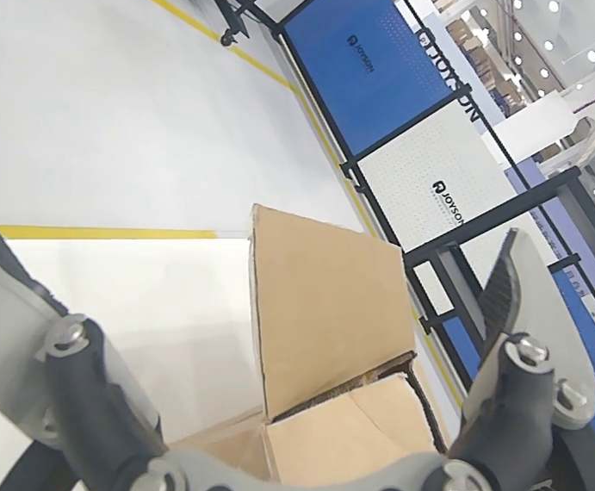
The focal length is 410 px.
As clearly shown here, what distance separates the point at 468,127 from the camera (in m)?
2.99

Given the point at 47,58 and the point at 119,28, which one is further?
the point at 119,28

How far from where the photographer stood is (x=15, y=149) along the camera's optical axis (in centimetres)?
108.5

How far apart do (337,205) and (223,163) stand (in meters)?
1.19

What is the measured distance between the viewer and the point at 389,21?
3.24 metres

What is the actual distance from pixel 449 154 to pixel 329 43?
4.817 feet

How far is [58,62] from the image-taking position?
1.35m

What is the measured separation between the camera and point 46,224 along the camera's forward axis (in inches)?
41.95

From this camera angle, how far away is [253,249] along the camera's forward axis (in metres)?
0.23

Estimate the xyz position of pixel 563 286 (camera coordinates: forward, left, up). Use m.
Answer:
(2.726, -1.798, -0.280)

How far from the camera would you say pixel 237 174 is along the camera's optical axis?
78.53 inches

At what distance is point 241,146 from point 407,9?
213.9cm

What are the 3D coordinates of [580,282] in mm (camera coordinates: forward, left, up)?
(2746, -1938, -260)

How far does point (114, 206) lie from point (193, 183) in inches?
16.87

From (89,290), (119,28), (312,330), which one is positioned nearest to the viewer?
(312,330)

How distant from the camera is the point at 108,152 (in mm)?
1357

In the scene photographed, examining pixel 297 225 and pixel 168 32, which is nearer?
pixel 297 225

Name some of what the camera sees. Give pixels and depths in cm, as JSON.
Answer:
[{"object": "white panel", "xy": [452, 193], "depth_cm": 306.1}, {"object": "blue panel", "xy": [373, 58], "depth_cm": 331.7}]
